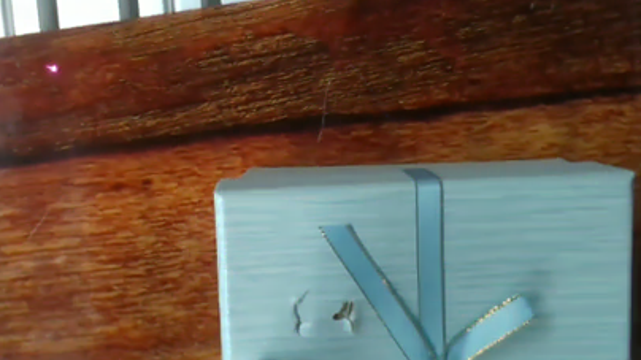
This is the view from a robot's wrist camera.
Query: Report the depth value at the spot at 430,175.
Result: 27 cm.
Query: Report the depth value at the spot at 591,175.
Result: 26 cm.
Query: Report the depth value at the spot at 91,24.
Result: 34 cm.
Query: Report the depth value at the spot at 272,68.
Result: 34 cm.
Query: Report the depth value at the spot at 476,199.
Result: 25 cm.
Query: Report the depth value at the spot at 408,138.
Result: 34 cm.
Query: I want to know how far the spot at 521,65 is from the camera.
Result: 33 cm.
